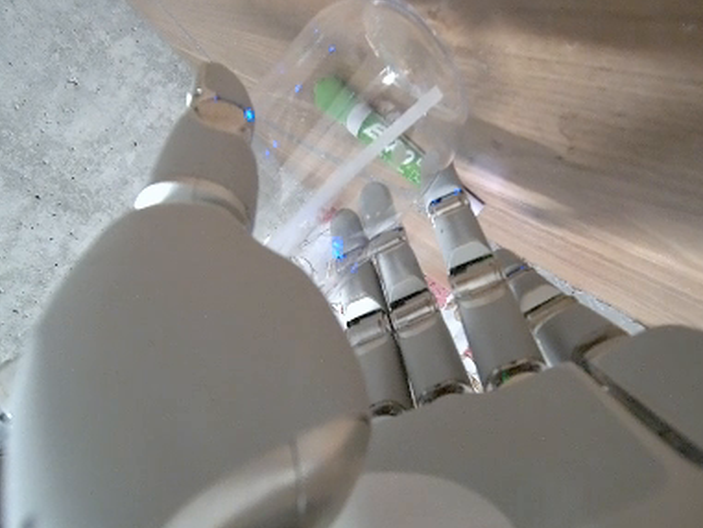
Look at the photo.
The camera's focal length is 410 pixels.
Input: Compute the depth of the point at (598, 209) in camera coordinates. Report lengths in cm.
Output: 15.6 cm
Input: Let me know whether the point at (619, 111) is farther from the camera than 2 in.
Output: Yes
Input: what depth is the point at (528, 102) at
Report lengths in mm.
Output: 139 mm
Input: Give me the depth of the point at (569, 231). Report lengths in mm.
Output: 187 mm
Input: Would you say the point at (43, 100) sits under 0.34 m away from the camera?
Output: No
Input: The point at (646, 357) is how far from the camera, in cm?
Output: 6.3 cm
